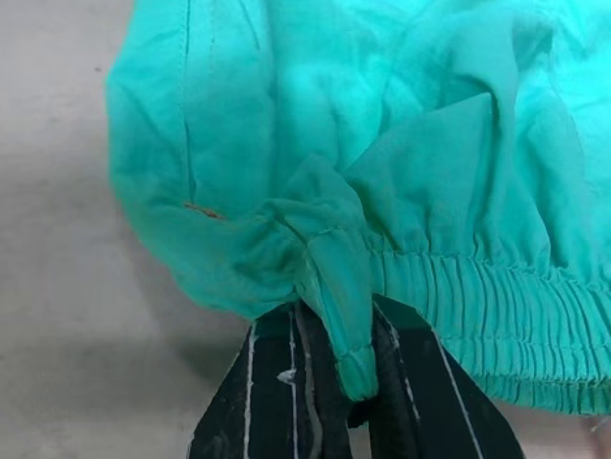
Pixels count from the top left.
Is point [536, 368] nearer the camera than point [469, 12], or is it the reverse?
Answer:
point [536, 368]
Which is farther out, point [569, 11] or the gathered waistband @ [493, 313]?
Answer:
point [569, 11]
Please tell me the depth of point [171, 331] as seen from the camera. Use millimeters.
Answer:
107 millimetres
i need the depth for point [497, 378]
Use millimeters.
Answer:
108 millimetres
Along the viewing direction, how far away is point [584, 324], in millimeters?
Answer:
119 millimetres
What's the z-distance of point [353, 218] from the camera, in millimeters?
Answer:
102 millimetres
